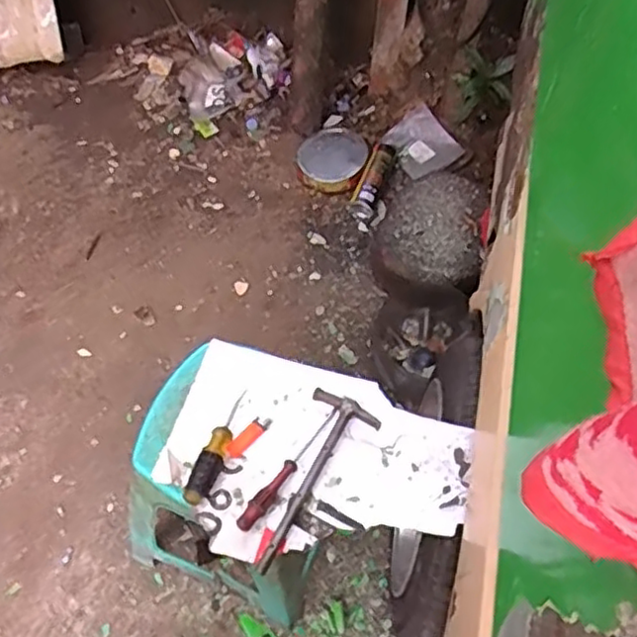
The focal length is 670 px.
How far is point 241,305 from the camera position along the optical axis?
1.58 metres

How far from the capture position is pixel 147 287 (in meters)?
1.60

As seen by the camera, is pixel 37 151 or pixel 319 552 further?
pixel 37 151

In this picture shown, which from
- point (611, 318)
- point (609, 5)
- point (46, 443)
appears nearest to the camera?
point (611, 318)

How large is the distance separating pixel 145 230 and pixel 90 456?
0.58 meters

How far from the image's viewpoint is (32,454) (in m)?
1.38

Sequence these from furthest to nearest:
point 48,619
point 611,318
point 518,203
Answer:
point 48,619 > point 518,203 > point 611,318

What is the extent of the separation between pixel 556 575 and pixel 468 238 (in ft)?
2.76

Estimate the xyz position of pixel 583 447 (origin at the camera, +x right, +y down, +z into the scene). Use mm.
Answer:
(133, 65, 338)

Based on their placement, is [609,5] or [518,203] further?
[609,5]

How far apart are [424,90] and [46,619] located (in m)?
1.48

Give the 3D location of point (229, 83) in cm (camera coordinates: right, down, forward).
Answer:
(-24.6, -65.4, 187.7)

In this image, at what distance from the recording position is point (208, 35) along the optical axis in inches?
77.22

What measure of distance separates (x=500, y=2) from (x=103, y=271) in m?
1.12

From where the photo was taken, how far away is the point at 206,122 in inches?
72.58

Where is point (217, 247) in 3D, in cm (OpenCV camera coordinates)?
(-24.8, -17.3, 165.3)

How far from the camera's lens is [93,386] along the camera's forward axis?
1473 millimetres

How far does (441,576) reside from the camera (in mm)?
888

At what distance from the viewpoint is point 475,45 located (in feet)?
5.30

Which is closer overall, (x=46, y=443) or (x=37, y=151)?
(x=46, y=443)

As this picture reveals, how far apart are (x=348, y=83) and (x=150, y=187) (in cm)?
64.2

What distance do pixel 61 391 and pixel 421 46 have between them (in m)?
1.19

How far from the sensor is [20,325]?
1.54 meters
